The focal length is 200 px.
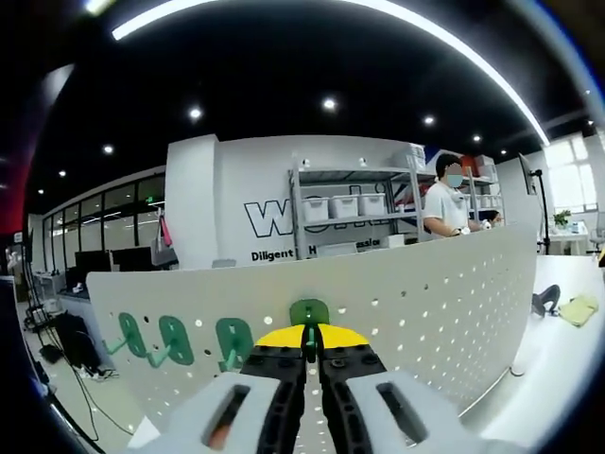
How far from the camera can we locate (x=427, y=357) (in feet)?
0.471

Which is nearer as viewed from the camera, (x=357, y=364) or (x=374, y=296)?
(x=357, y=364)

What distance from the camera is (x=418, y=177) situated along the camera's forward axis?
2427mm

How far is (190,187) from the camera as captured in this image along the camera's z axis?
211.4 cm

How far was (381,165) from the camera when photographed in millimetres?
2845

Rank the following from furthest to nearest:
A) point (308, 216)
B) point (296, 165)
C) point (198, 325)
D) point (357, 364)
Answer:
point (308, 216)
point (296, 165)
point (198, 325)
point (357, 364)

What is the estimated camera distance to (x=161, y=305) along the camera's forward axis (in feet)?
0.365

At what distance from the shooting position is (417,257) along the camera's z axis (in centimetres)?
14.2

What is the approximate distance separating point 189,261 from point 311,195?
178.0cm

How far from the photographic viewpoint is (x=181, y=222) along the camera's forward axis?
2080mm

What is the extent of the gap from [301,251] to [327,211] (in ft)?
1.646

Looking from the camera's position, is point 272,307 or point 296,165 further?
point 296,165

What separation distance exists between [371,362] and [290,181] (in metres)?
2.648

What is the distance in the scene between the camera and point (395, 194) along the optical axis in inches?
110.69

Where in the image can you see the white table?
(557, 364)

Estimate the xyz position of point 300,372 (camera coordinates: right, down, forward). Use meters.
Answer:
(-0.003, 0.053, 0.061)

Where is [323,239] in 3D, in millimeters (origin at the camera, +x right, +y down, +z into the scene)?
(211, 111, 2634)

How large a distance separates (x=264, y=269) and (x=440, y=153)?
170.79 inches

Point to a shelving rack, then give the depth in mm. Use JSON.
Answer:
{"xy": [352, 213], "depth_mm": 2119}
